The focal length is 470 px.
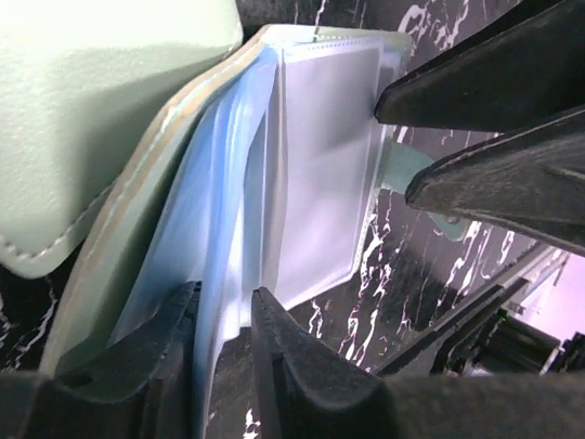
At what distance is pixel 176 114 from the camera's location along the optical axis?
84 mm

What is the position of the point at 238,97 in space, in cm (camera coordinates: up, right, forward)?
(2.6, -1.2, 10.0)

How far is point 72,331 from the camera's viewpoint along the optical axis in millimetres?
88

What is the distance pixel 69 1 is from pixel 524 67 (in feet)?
0.498

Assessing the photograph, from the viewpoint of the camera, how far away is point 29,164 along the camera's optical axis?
0.063 metres

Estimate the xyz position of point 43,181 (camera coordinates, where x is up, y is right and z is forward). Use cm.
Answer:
(0.6, -3.7, 6.6)

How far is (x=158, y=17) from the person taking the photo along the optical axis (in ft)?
0.250

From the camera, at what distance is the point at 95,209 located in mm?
76

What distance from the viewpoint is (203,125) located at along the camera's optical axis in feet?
0.312

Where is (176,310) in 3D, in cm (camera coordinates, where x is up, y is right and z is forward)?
(-2.2, -2.9, 11.2)

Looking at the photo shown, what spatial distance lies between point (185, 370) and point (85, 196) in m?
0.051

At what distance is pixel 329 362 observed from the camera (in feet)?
0.280

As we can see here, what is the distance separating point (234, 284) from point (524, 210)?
0.091 metres

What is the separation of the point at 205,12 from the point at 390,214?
16.8 cm

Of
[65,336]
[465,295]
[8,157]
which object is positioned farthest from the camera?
[465,295]

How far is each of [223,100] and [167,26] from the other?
2.2cm

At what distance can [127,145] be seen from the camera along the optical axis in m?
0.078

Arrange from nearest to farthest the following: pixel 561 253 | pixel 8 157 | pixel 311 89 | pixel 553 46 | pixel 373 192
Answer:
pixel 8 157, pixel 311 89, pixel 553 46, pixel 373 192, pixel 561 253

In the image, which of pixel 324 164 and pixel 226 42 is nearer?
pixel 226 42

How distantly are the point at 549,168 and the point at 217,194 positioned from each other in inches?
3.65

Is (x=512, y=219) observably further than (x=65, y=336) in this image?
Yes

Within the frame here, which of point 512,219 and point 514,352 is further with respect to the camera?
point 514,352

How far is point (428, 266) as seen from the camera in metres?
0.312
